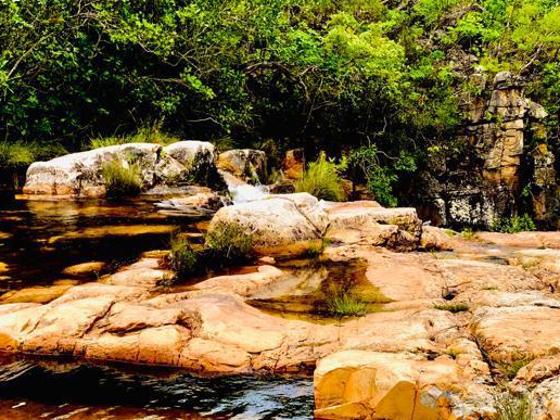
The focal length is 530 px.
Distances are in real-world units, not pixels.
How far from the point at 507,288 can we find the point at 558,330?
5.08ft

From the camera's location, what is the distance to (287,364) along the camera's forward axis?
442 centimetres

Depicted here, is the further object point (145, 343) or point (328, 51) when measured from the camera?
point (328, 51)

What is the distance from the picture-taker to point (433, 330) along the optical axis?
4.59 m

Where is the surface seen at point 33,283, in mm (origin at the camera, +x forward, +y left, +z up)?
(6176, 2910, -883)

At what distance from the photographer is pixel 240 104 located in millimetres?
17864

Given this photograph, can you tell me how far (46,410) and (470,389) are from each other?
3034 millimetres

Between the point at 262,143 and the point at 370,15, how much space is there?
6.39 metres

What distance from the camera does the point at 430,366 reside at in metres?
3.85

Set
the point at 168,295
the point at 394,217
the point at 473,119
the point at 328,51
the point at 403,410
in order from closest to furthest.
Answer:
1. the point at 403,410
2. the point at 168,295
3. the point at 394,217
4. the point at 328,51
5. the point at 473,119

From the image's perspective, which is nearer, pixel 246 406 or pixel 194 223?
pixel 246 406

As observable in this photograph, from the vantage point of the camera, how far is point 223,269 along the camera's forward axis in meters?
6.74

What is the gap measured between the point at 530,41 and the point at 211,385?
67.6 ft

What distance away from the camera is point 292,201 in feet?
27.5

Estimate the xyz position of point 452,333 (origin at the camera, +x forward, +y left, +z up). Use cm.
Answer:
(447, -145, -106)

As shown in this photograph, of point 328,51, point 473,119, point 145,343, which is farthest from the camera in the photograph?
point 473,119

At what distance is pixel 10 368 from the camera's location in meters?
4.37

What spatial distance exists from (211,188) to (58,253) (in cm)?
578

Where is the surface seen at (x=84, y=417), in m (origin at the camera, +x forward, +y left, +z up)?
(3.68, 1.40, -1.49)

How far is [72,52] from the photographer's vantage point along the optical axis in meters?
14.2

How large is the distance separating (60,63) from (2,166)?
3.11 m

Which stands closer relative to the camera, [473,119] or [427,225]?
[427,225]

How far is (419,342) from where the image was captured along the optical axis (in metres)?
4.30
